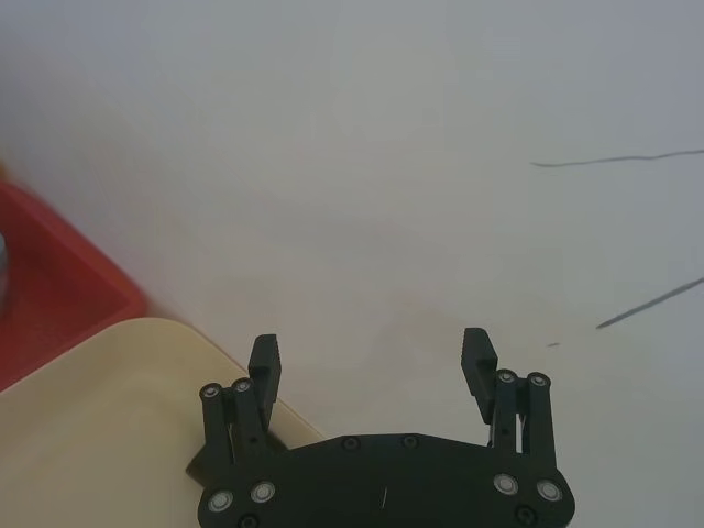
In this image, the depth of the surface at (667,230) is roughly 6.8 inches.
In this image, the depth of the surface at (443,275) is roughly 9.0 inches.
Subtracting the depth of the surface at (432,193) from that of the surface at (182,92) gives 1.8 inches.
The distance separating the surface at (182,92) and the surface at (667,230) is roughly 10.2 inches.
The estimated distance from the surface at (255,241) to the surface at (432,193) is 5.1 inches.
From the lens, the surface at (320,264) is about 10.5 inches away.
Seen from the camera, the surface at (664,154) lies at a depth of 6.3 inches.
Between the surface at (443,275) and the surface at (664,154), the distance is 4.2 inches.
